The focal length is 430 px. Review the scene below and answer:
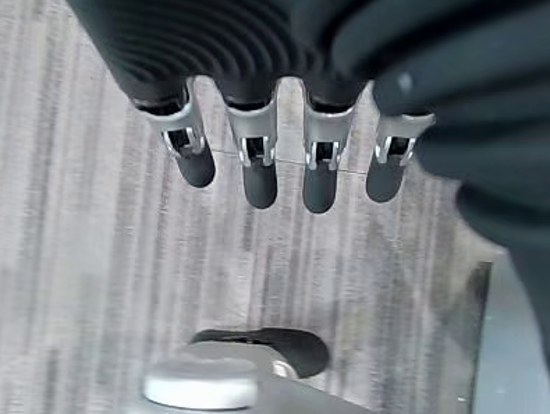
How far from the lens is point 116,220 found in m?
0.571

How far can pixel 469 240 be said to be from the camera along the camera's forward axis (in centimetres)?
56.9

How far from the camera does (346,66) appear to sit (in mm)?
68

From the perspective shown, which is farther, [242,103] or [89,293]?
[89,293]

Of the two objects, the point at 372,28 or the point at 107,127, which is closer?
the point at 372,28

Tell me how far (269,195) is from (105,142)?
437mm

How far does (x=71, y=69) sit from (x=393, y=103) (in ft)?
2.025

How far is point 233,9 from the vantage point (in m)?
0.083

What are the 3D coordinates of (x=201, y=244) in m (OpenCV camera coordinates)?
(-0.094, 0.049, 0.565)

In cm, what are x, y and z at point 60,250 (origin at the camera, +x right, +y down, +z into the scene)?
(-26.9, 5.6, 56.6)

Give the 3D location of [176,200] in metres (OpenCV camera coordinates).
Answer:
(-0.126, -0.007, 0.575)

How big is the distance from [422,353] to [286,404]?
37.7 centimetres

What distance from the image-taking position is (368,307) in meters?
0.550

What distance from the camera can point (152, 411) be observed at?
255 mm

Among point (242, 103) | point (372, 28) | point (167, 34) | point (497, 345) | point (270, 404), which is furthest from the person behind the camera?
point (497, 345)

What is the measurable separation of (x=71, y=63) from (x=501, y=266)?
0.598 meters

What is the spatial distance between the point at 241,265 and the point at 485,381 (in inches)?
13.04

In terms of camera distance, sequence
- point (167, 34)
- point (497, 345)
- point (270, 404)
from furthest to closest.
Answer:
point (497, 345) → point (270, 404) → point (167, 34)

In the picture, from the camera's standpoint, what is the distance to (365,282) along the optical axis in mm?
556

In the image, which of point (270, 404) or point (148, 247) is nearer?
point (270, 404)

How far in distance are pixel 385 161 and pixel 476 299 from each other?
462 millimetres

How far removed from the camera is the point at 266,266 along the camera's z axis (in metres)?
0.561

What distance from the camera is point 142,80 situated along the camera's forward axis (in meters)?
0.115
